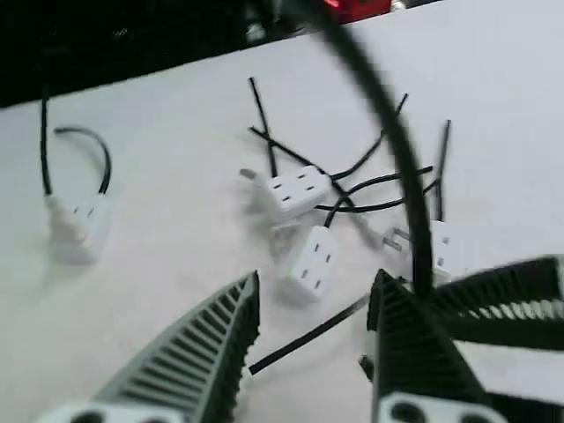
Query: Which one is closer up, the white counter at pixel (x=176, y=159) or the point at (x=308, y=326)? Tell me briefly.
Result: Should be the point at (x=308, y=326).
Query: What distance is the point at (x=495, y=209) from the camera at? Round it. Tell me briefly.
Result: Depth: 0.32 m.
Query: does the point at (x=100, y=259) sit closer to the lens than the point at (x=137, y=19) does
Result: yes
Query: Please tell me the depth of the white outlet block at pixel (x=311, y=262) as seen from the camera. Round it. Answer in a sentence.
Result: I'd estimate 0.26 m.
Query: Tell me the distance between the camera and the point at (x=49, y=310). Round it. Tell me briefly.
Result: 0.28 m or so.
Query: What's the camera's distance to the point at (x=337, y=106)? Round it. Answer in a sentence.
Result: The depth is 0.40 m.
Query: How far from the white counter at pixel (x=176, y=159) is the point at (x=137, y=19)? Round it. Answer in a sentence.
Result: I'd say 0.36 m.
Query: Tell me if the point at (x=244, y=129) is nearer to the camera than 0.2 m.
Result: no
